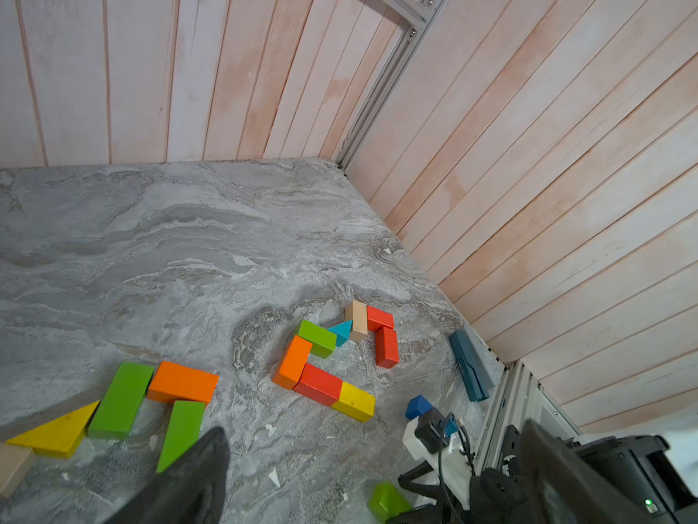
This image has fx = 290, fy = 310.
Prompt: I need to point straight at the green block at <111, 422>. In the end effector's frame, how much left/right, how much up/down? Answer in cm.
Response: 23.7 centimeters left, then 14.9 centimeters down

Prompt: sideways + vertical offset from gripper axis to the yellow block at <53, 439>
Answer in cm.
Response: 26.5 centimeters left, then 14.0 centimeters down

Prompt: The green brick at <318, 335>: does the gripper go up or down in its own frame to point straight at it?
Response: down

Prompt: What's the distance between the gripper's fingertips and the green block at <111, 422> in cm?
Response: ~30.3 centimeters

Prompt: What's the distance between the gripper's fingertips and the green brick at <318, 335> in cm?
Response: ~35.4 centimeters

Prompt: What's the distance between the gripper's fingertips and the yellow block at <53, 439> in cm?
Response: ~31.4 centimeters

